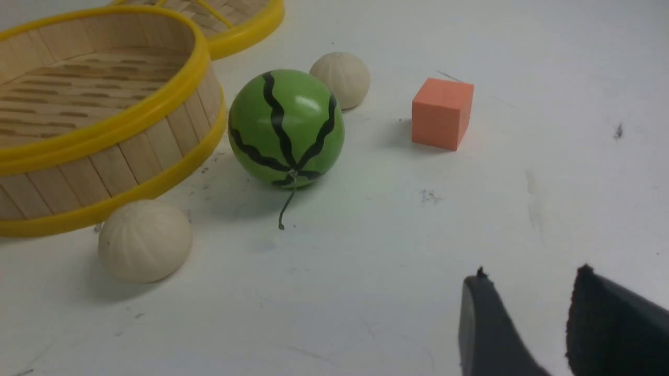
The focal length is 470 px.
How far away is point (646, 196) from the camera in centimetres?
28.0

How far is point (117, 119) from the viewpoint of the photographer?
0.29 metres

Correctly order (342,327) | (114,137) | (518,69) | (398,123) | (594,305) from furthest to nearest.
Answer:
(518,69), (398,123), (114,137), (342,327), (594,305)

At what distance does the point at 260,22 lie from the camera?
49.6 centimetres

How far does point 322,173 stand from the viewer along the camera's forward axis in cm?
30.0

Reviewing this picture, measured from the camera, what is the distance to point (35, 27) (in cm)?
41.3

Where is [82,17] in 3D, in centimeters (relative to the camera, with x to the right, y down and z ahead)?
(-23.2, -15.9, 42.3)

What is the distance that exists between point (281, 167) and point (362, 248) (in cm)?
6.8

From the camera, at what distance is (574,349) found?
4.27 inches

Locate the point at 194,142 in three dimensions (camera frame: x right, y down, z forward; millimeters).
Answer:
(-108, -39, 341)

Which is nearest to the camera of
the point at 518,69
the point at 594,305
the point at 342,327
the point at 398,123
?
the point at 594,305

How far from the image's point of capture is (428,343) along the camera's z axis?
8.86 inches

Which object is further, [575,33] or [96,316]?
[575,33]

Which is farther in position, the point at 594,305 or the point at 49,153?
the point at 49,153

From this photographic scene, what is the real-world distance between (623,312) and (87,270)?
285 mm

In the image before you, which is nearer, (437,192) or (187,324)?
(187,324)

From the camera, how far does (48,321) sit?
0.856 feet

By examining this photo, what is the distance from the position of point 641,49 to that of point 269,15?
1.155ft

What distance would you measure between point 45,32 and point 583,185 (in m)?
0.45

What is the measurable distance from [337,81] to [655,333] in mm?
306

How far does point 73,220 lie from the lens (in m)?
0.31

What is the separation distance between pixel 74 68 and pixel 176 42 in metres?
0.10

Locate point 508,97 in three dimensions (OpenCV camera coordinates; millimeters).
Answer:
(129, -78, 373)
